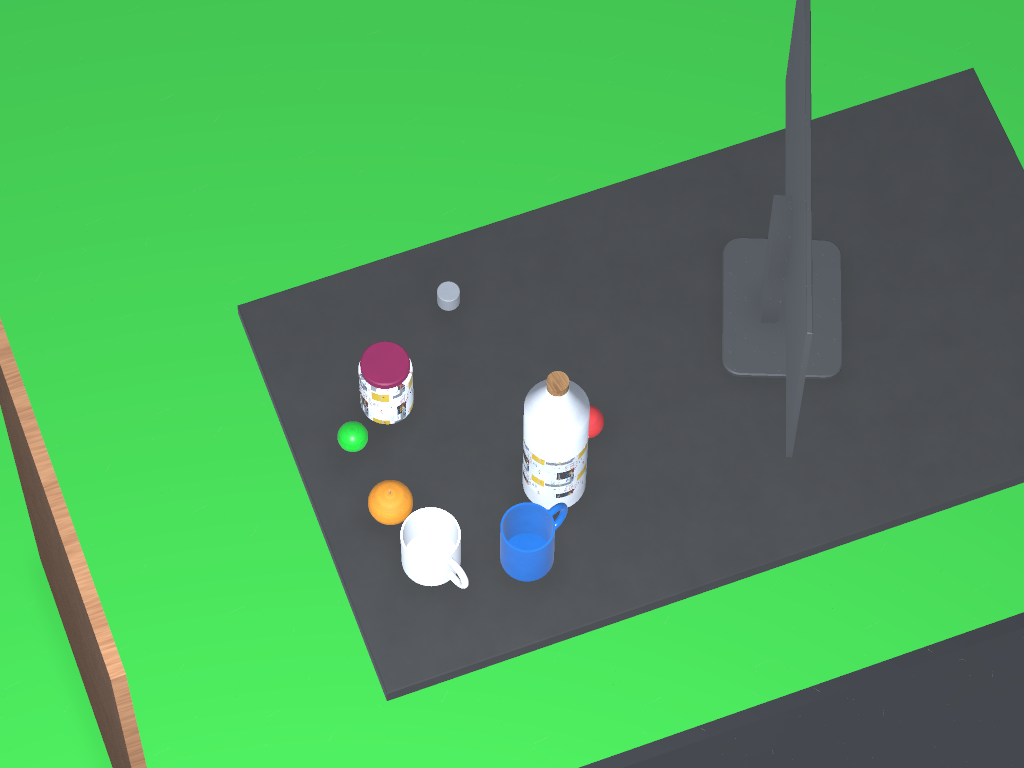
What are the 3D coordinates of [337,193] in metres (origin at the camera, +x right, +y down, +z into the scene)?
(-0.284, -0.310, 6.206)

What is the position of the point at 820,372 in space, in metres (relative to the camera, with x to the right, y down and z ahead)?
(0.433, -0.016, 5.349)

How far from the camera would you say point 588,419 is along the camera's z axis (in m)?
5.081

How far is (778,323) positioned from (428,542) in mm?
596

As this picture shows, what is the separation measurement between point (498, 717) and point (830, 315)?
34.23 inches

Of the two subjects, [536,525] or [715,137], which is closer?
[536,525]

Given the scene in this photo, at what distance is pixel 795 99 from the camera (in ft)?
16.992

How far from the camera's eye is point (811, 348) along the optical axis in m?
5.366

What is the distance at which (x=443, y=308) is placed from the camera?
539.7 cm

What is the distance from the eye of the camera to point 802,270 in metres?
4.936

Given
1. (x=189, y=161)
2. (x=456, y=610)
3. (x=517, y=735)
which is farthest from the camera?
(x=189, y=161)

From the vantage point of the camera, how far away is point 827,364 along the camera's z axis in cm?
535.5

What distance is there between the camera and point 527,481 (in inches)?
205.85

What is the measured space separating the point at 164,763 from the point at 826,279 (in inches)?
49.65

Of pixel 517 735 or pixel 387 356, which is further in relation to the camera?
pixel 517 735

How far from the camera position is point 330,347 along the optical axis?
17.630ft

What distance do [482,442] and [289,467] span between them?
2.446 ft
